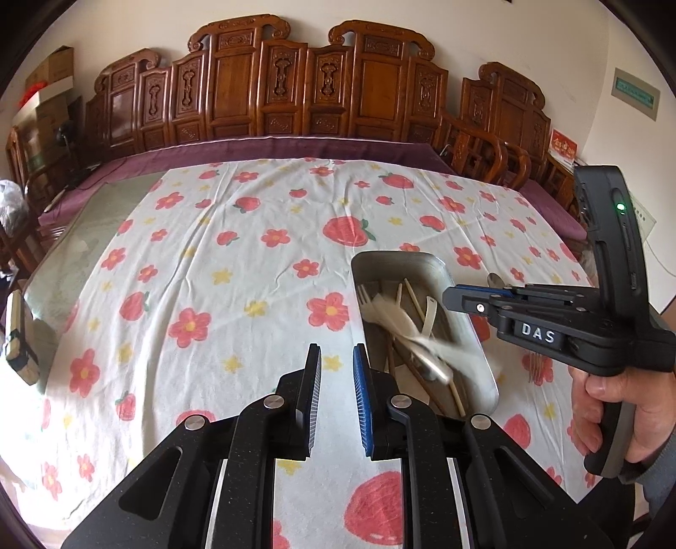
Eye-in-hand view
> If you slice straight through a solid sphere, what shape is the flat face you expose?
The flat face is always a circle, wherever you make the cut.
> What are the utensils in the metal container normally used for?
Eating food
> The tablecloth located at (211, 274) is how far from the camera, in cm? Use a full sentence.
The picture puts the tablecloth located at (211, 274) at a depth of 32.6 cm.
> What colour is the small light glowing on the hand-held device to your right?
Green
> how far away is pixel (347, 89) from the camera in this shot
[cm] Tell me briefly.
Looking through the camera, pixel (347, 89) is about 95.5 cm away.
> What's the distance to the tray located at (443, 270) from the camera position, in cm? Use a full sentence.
The camera sees the tray located at (443, 270) at a depth of 30.2 cm.
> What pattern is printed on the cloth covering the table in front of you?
Strawberries and flowers
